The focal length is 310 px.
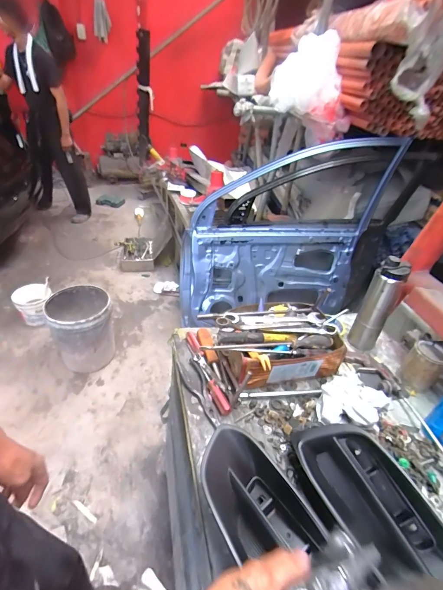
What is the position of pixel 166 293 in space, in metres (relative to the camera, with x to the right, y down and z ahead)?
(-0.377, -0.013, 2.107)

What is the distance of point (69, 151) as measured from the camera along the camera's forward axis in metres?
2.430

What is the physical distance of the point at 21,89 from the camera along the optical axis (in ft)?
7.053

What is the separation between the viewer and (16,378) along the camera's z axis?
1558mm

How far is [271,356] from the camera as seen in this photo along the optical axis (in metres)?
0.643

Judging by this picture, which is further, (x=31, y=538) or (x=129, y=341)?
(x=129, y=341)

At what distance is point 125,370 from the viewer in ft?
5.296

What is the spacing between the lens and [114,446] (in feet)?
4.183

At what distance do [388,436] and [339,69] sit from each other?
5.599 feet

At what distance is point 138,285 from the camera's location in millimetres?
2180

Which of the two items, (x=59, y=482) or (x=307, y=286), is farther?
(x=307, y=286)

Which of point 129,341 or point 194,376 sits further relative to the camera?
point 129,341

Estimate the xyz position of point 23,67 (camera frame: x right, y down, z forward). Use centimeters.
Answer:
(-134.2, -153.9, 207.6)

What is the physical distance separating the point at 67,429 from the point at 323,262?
5.109 ft

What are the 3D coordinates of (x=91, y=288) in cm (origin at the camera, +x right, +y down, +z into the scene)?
(-68.5, -3.5, 161.3)

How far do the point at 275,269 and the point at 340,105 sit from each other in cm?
86.2

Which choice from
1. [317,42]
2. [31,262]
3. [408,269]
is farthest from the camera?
[31,262]

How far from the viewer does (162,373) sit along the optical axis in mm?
1593

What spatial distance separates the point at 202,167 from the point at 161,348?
137.2 centimetres

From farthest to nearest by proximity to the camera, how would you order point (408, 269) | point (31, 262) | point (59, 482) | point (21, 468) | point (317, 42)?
point (31, 262), point (317, 42), point (59, 482), point (408, 269), point (21, 468)

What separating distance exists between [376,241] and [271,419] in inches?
62.69

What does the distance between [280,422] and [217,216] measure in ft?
4.870

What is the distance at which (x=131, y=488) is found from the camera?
1169 mm
